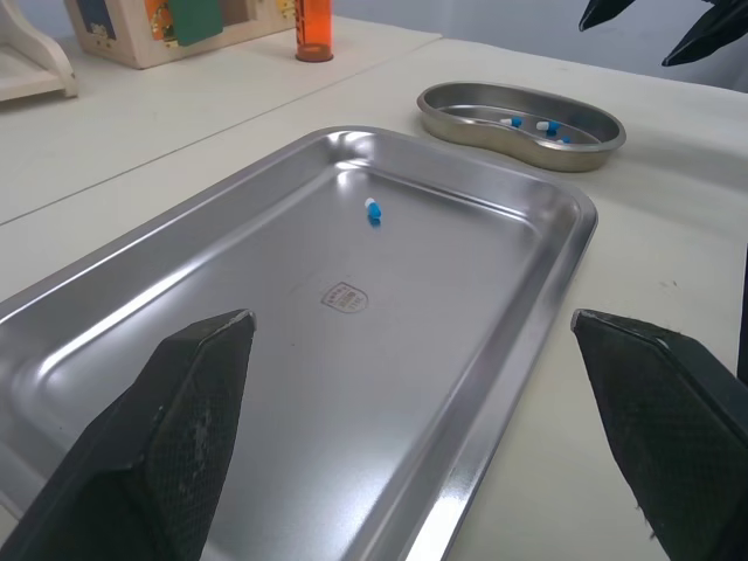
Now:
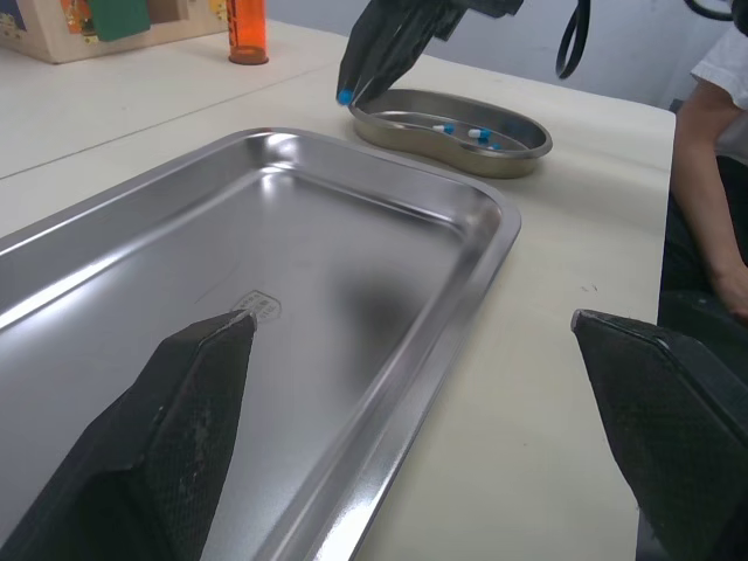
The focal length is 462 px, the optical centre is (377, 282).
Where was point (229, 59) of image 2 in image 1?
[296, 57]
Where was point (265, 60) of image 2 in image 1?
[330, 56]
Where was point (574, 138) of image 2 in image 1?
[648, 128]
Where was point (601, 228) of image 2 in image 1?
[680, 223]
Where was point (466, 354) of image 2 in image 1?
[546, 348]
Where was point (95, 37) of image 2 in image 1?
[175, 42]
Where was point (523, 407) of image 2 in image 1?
hidden
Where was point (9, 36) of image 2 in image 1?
[101, 46]
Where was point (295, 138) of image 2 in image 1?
[369, 136]
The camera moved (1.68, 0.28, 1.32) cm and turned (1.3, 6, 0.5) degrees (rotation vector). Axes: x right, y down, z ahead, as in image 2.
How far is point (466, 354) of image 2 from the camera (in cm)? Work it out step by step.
In image 1: (546, 348)
Lens distortion: small
With the camera's turn undone = (546, 348) rotated by (-1.3, -6, -0.5) degrees = (494, 355)
Shift in x = 494 − 466 = 28 px
Pixels from centre = 494 − 377 = 117 px
Depth = (focal length × move right − pixels from centre × move ahead) ÷ shift = (462 × 1.68 − 117 × 1.32) ÷ 28 = (776.16 − 154.44) ÷ 28 = 621.72 ÷ 28 = 22.2 cm
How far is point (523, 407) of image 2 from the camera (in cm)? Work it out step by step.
In image 1: hidden, so can't triangulate
Depth ≈ 19.4 cm
